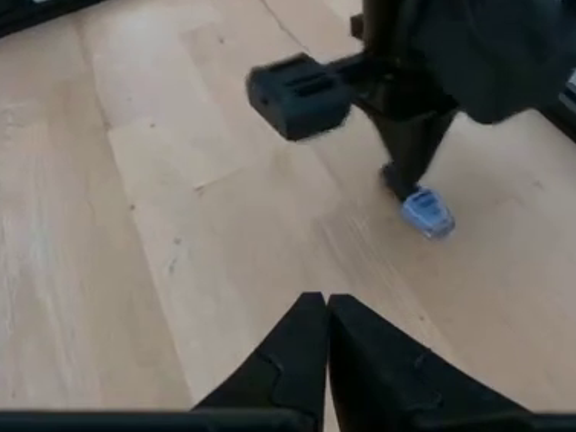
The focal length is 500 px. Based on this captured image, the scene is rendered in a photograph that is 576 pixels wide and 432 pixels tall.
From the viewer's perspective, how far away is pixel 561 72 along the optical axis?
0.661 ft

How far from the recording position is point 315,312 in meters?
0.093

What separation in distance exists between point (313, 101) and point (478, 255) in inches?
5.91

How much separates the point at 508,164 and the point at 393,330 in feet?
0.956

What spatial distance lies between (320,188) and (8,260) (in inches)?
8.88

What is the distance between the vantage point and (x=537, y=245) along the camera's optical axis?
30.1 cm

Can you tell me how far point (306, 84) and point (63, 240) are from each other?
221 millimetres

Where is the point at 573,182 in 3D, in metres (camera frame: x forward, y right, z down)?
(0.325, 0.185, -0.022)

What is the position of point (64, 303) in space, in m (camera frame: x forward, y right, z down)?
(0.317, -0.145, 0.057)

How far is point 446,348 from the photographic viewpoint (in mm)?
271

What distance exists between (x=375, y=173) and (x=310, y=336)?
27.9 centimetres

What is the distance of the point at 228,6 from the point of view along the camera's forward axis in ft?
1.637

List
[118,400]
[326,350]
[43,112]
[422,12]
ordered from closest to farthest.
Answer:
1. [326,350]
2. [422,12]
3. [118,400]
4. [43,112]

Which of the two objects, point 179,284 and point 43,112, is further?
point 43,112

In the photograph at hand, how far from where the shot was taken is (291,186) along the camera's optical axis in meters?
0.351

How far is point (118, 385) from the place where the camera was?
28.0 cm

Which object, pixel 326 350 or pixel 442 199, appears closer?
pixel 326 350

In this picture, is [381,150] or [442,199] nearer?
[442,199]

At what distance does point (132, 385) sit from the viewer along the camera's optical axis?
279 millimetres

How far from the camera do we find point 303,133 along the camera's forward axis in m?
0.229

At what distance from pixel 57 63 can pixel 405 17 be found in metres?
0.379

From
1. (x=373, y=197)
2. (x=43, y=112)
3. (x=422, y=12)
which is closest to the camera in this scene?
(x=422, y=12)

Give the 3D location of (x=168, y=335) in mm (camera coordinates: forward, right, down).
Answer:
(295, -72, 72)
